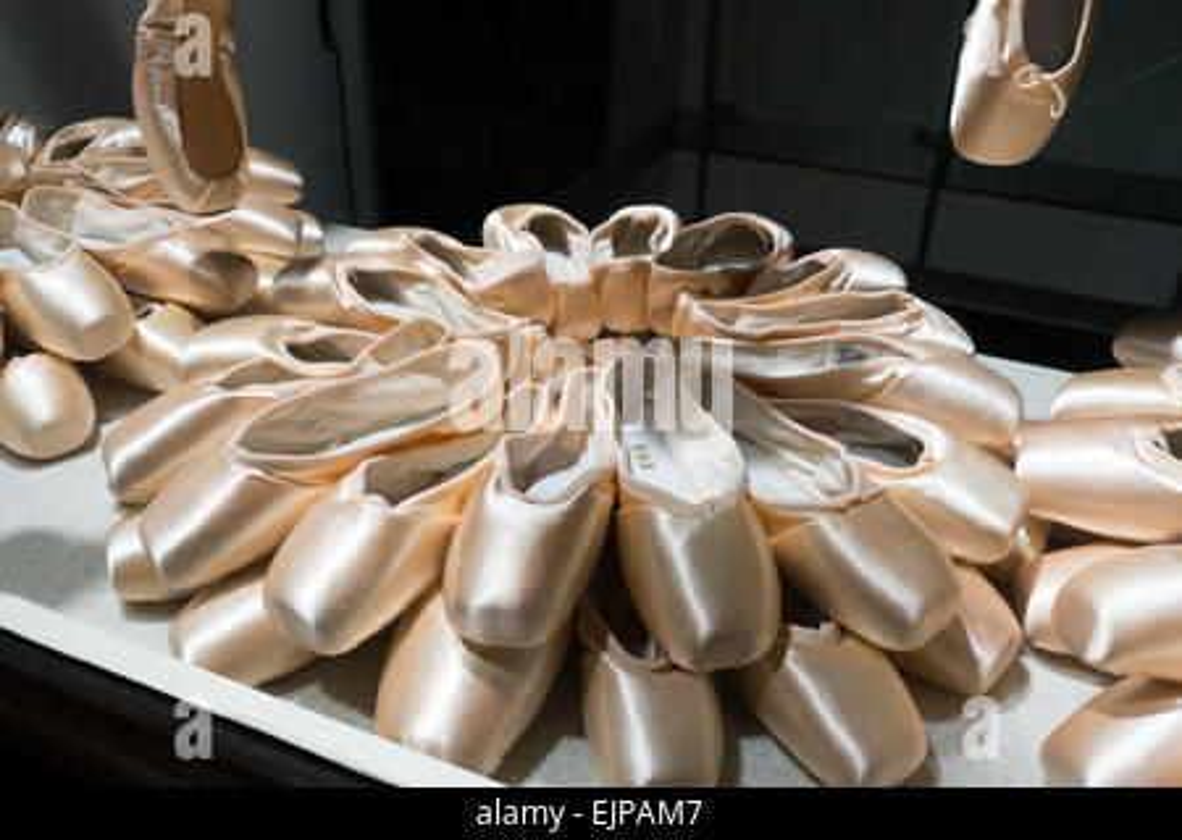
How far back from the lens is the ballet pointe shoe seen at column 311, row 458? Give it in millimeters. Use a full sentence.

The depth of the ballet pointe shoe seen at column 311, row 458 is 642 millimeters.

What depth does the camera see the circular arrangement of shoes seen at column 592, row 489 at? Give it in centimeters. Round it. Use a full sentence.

From where the picture was taken, the circular arrangement of shoes seen at column 592, row 489 is about 59 centimeters away.

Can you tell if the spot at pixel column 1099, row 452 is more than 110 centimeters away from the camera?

no

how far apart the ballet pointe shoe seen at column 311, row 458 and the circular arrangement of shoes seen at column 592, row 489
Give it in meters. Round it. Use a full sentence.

The vector from the ballet pointe shoe seen at column 311, row 458 to the circular arrangement of shoes seen at column 592, row 489 has a length of 0.16 meters.

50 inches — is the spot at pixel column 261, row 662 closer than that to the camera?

yes

